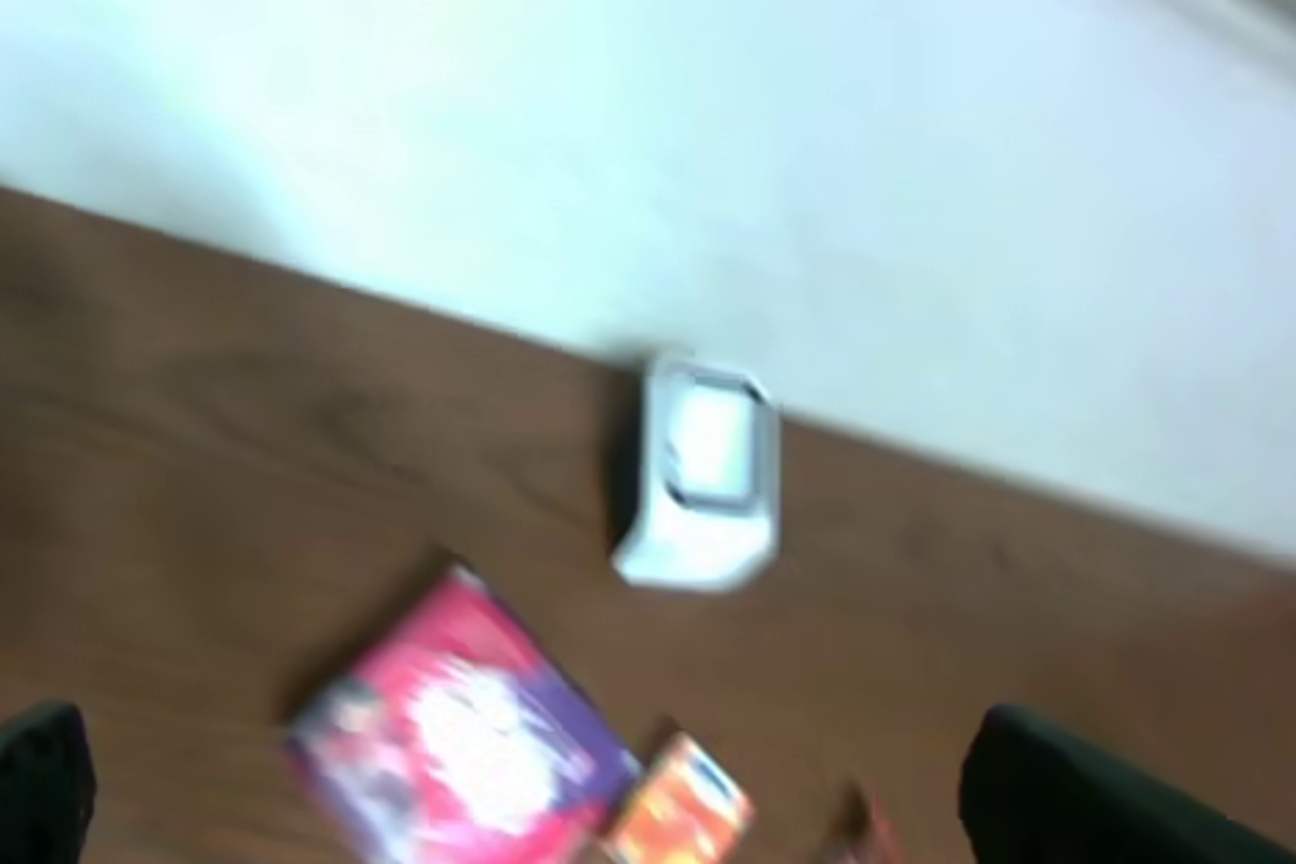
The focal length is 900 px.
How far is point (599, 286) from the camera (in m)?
0.59
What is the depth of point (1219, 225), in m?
0.53
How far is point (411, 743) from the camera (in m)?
0.40
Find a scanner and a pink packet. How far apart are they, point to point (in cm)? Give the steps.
Scanner: at (702, 474), depth ≈ 53.9 cm
Pink packet: at (458, 785), depth ≈ 40.2 cm
Gap across the image ≈ 19.0 cm
Depth gap = 53.9 − 40.2 = 13.7 cm
Distance = √(gap across the image² + depth gap²) = √(19.0² + 13.7²) = 23.4 cm
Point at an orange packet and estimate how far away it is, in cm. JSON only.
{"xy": [677, 818], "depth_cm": 47.2}
